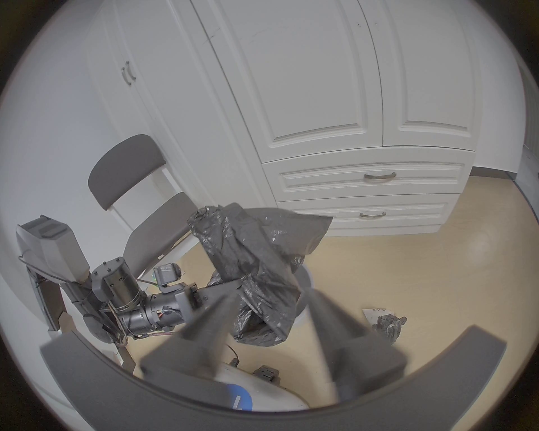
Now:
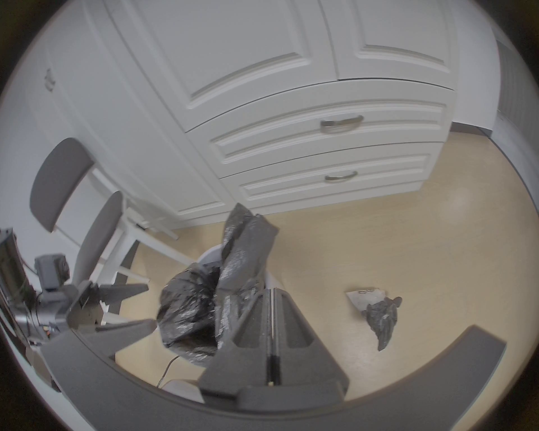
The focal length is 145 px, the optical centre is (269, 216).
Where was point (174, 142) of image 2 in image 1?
[249, 167]
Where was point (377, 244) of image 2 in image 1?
[394, 274]
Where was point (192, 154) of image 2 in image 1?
[261, 179]
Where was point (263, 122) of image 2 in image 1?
[323, 168]
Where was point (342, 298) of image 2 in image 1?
[358, 312]
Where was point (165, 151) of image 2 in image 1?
[239, 172]
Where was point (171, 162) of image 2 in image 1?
[240, 181]
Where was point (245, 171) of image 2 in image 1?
[299, 200]
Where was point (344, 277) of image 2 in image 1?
[363, 297]
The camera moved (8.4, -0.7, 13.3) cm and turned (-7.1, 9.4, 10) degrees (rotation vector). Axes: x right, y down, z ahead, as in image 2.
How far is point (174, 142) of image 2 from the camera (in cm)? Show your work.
Same point in image 1: (249, 167)
Lens distortion: too large to triangulate
Depth ≈ 35.1 cm
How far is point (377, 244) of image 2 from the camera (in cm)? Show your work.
Same point in image 1: (394, 274)
Lens distortion: too large to triangulate
Depth ≈ 43.6 cm
